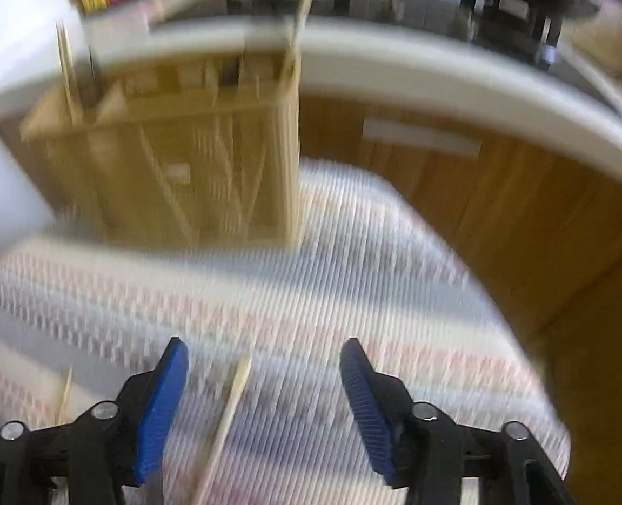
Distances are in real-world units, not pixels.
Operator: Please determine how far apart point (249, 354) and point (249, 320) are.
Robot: It comes to 2.6 centimetres.
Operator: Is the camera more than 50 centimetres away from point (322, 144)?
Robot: no
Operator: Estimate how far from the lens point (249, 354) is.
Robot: That's 22.6 centimetres.
